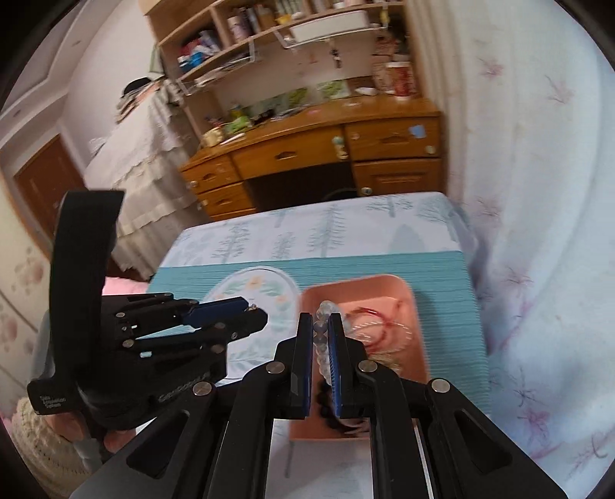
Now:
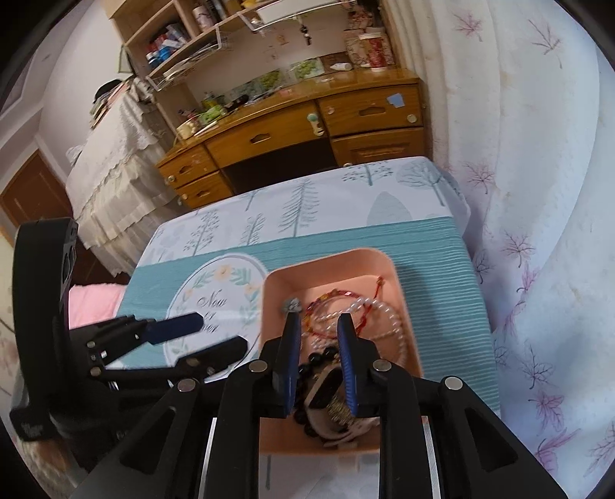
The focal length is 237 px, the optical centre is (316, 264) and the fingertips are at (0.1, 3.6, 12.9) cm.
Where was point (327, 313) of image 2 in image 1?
[352, 326]
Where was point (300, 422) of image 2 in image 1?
[324, 416]
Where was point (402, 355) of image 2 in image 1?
[415, 366]
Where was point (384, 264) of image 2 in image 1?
[403, 289]
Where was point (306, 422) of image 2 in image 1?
[330, 414]
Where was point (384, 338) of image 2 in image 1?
[401, 351]
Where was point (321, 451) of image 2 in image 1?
[343, 438]
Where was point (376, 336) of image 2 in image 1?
[395, 349]
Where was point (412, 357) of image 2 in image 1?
[422, 368]
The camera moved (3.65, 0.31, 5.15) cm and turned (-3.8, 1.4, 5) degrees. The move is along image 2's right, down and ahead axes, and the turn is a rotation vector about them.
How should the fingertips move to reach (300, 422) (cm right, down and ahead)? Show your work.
Same point in image 1: (324, 416)
Lens distortion: too large to triangulate
Depth by eye ~ 20.2 cm
Right of the camera ~ -1.6 cm
Down from the camera ~ 16.1 cm
Offset = (right, down, depth) - fingertips = (-1.6, 16.1, 20.2) - (0.1, 3.6, 12.9) = (-1.7, 12.5, 7.3) cm
Between the fingers? no
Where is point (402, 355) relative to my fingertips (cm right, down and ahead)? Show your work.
Same point in image 1: (415, 366)
Lens distortion: too large to triangulate
Depth by eye ~ 21.8 cm
Right of the camera ~ 8.7 cm
Down from the camera ~ 9.3 cm
Offset = (right, down, depth) - fingertips = (8.7, 9.3, 21.8) - (0.1, 3.6, 12.9) = (8.6, 5.7, 8.9) cm
Between the fingers? no
